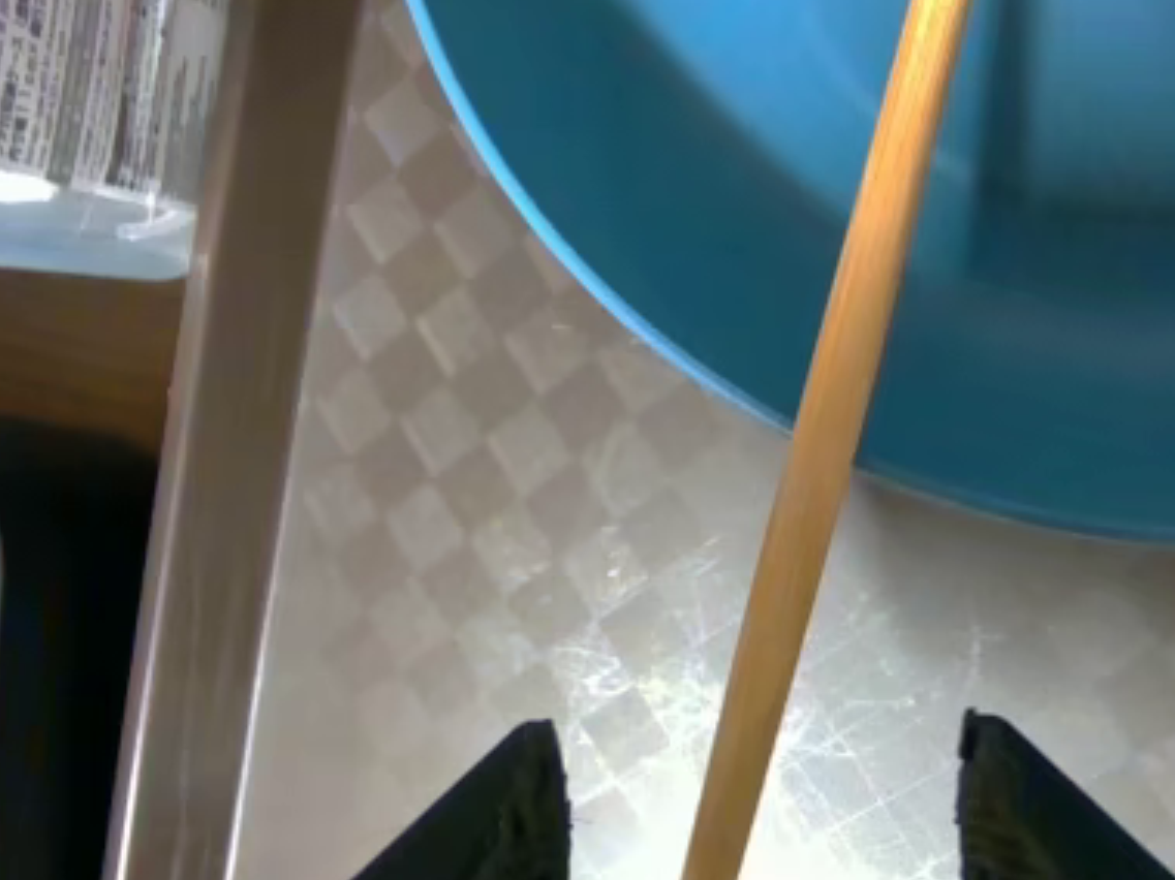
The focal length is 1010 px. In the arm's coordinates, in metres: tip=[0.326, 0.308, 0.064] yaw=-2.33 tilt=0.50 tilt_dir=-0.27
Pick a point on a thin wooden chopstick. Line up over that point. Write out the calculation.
Thin wooden chopstick: at (807, 500)
Spot straight below the gripper: (848, 654)
Gap right in the picture: about 0.004 m
Gap up in the picture: about 0.028 m
Picture right, in the arm's axes = (cos(yaw), sin(yaw)) = (cos(-2.33), sin(-2.33)) = (-0.688, -0.725)
Picture up, in the arm's axes = (-sin(yaw), cos(yaw)) = (0.725, -0.688)
Move = gap right * picture right + gap up * picture up = 0.004 * (-0.688, -0.725) + 0.028 * (0.725, -0.688) = (0.018, -0.022) m
Target = tip + move = (0.326, 0.308) + (0.018, -0.022) = (0.344, 0.286) m
Distance to move = sqrt(0.018^2 + (-0.022)^2) = 0.028 m
Lined up already (within 0.02 m)? 0.028 >= 0.02, so no
